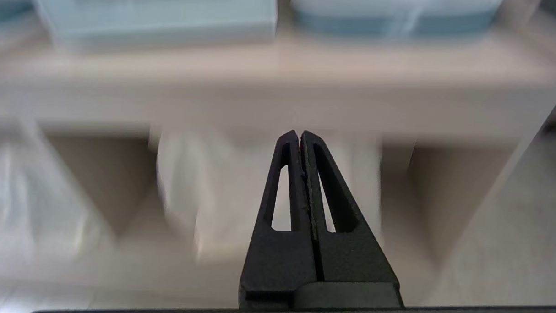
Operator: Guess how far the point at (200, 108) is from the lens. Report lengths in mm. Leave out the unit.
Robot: 452
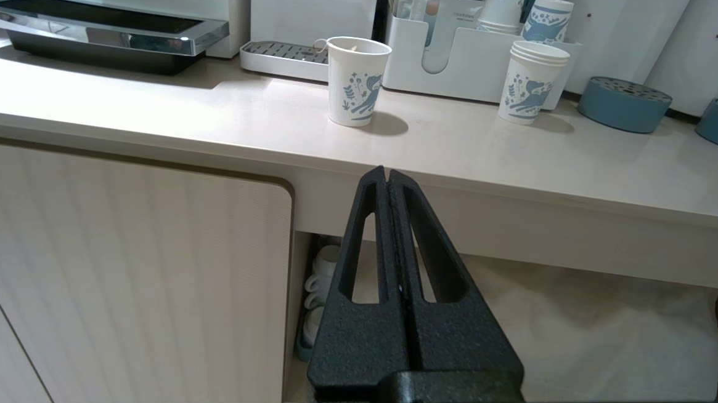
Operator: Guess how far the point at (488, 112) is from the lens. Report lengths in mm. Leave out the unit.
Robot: 596
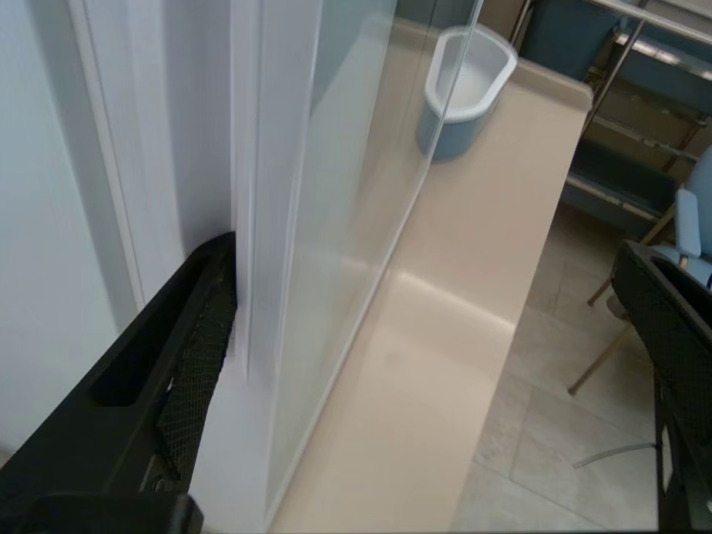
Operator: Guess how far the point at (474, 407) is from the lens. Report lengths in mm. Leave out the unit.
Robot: 358
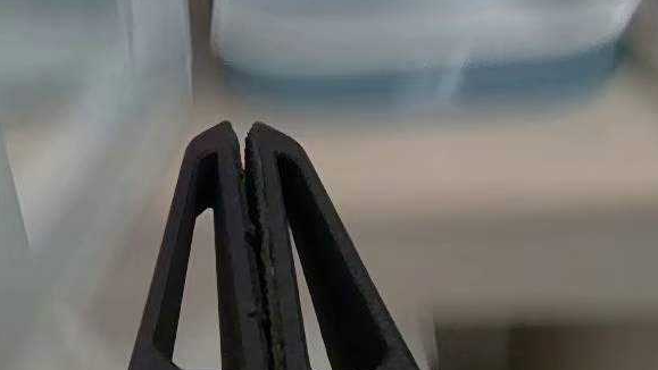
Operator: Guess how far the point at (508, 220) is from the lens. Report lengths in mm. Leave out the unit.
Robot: 510
